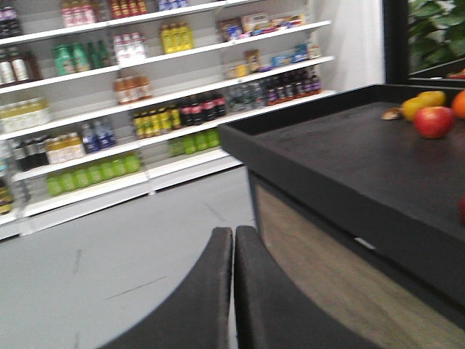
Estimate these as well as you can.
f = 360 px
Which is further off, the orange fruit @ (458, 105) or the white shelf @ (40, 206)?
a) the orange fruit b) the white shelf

b)

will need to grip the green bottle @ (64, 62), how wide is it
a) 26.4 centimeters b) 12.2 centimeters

b)

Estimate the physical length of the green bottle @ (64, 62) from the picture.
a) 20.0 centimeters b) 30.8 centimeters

a)

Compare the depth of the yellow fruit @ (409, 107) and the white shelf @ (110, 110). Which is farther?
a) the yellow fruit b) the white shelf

b)

